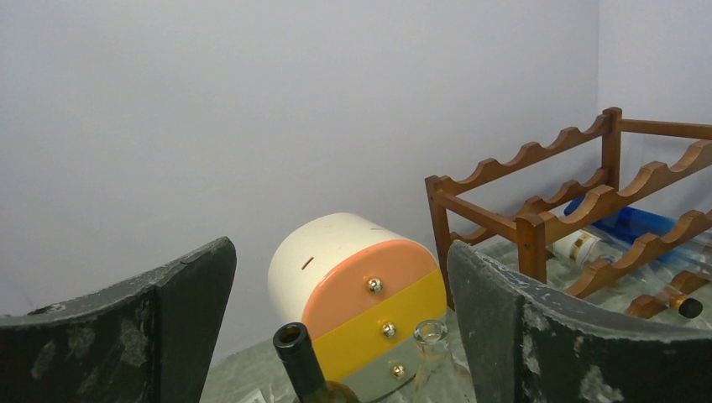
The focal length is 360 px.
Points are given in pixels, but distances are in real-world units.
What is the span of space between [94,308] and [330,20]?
24.84 inches

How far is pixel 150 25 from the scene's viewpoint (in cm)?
54.1

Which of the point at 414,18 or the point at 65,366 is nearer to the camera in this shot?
the point at 65,366

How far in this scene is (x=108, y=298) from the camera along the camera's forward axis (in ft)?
0.274

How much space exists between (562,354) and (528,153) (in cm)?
64.5

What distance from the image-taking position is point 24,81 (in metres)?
0.516

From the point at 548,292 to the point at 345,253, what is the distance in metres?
0.385

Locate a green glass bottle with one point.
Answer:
(296, 362)

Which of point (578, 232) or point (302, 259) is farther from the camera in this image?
point (578, 232)

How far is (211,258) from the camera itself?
0.123 metres

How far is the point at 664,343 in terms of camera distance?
45 millimetres

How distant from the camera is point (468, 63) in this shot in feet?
2.317

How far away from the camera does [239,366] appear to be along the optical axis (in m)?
0.683

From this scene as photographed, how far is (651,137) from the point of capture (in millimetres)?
740

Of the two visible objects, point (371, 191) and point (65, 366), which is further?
point (371, 191)

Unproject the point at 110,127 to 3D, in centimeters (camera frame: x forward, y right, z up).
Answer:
(56.3, -38.4, 12.0)

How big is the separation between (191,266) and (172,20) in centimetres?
57.7

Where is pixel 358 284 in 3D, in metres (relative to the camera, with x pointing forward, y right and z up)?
(0.462, 0.004, -0.102)
